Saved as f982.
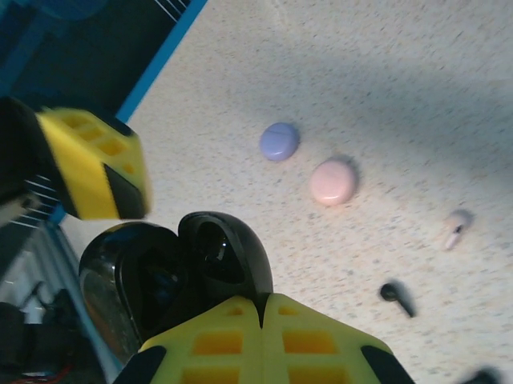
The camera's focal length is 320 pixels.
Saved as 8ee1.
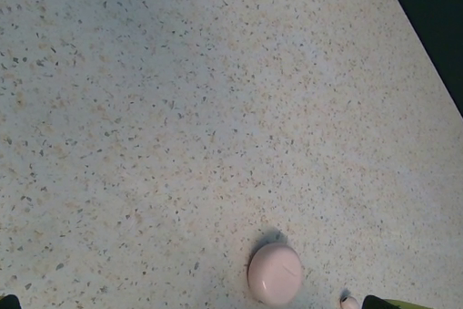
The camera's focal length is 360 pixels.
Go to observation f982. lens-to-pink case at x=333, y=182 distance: 31.9 centimetres
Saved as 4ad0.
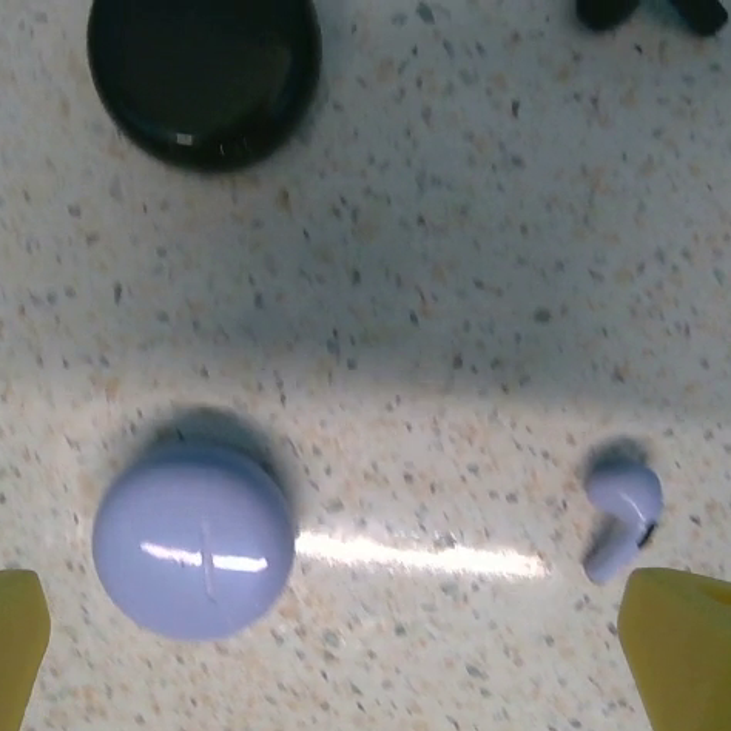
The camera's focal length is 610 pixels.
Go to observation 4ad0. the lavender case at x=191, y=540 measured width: 4.8 centimetres
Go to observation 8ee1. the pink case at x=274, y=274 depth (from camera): 26.7 centimetres
